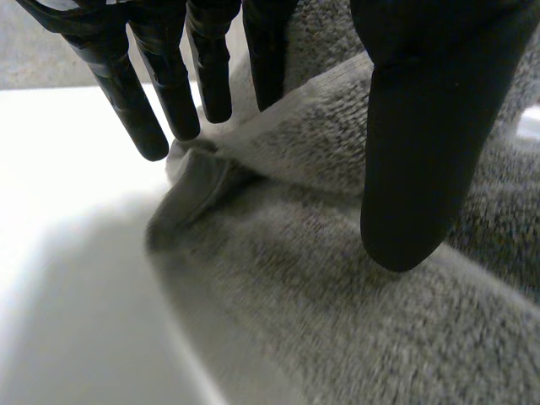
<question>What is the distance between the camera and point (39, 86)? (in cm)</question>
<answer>The depth is 54 centimeters.</answer>
